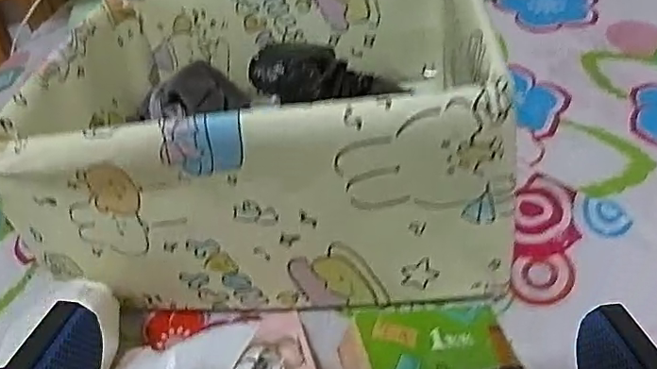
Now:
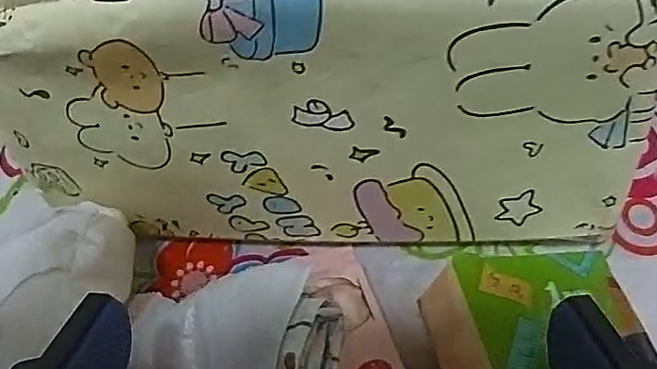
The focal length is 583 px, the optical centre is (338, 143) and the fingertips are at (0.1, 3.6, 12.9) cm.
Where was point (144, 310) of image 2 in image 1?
[134, 359]
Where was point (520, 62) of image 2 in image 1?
[391, 166]
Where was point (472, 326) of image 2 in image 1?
[367, 363]
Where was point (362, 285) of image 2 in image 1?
[301, 339]
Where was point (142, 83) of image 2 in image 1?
[123, 193]
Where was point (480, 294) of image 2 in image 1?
[374, 340]
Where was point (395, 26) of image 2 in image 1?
[294, 148]
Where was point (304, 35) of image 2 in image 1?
[232, 157]
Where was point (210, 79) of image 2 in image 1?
[172, 189]
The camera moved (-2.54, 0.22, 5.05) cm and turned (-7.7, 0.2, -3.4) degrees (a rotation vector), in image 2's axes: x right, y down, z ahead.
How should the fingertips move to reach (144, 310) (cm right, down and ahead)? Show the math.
Match in image 1: (134, 359)
Lens distortion: too large to triangulate
Estimated depth ≈ 15.0 cm
Right of the camera ≈ -5.3 cm
Down from the camera ≈ 4.6 cm
Offset = (right, down, depth) − fingertips = (-5.3, 4.6, 15.0) − (0.1, 3.6, 12.9) = (-5.4, 1.0, 2.1) cm
Would closing now pinch that exact spot? no
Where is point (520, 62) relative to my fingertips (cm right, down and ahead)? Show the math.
Match in image 1: (391, 166)
Lens distortion: small
Corrected for the turn = (391, 166) rotated by (7.7, -0.2, 3.4) degrees = (390, 91)
Parallax in x = 390 − 520 = -130 px
Pixels from centre = 390 − 338 = 52 px
Depth = (focal length × move right − pixels from centre × move ahead) / parallax = (583 × (-2.54) − 52 × 5.05) / (-130) = (-1480.82 − 262.6) / (-130) = -1743.42 / (-130) = 13.4 cm
Right of the camera ≈ 4.4 cm
Down from the camera ≈ -1.9 cm
Offset = (right, down, depth) − fingertips = (4.4, -1.9, 13.4) − (0.1, 3.6, 12.9) = (4.3, -5.5, 0.5) cm
Would closing now pinch that exact spot? no
